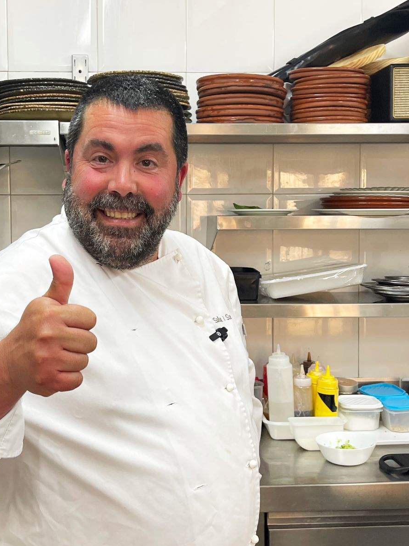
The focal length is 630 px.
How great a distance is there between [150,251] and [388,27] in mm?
1287

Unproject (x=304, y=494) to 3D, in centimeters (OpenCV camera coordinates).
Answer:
(28, 62, 184)

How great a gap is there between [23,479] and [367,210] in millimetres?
1437

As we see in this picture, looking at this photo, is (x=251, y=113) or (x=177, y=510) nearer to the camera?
(x=177, y=510)

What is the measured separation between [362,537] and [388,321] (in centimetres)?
88

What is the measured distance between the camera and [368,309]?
216 cm

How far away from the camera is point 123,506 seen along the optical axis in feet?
3.83

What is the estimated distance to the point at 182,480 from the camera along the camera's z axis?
3.98ft

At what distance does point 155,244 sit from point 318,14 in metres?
1.52

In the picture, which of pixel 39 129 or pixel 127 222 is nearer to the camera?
pixel 127 222

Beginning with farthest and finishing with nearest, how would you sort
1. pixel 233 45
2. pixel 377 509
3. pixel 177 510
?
1. pixel 233 45
2. pixel 377 509
3. pixel 177 510

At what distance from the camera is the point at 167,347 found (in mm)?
1318

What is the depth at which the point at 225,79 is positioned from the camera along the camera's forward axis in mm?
2087

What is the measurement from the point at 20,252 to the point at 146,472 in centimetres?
49

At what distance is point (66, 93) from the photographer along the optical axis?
1.95m

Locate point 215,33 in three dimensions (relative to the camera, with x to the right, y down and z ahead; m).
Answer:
(0.04, -0.91, 2.36)

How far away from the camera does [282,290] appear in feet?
7.20

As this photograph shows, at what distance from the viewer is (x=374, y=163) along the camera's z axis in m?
2.46

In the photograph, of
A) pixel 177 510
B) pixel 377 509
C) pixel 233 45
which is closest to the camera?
pixel 177 510

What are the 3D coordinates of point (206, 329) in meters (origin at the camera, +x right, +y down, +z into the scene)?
(0.00, 0.13, 1.43)

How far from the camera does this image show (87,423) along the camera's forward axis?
118 centimetres

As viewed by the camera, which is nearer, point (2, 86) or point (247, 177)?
point (2, 86)

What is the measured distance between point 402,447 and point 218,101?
1282 mm
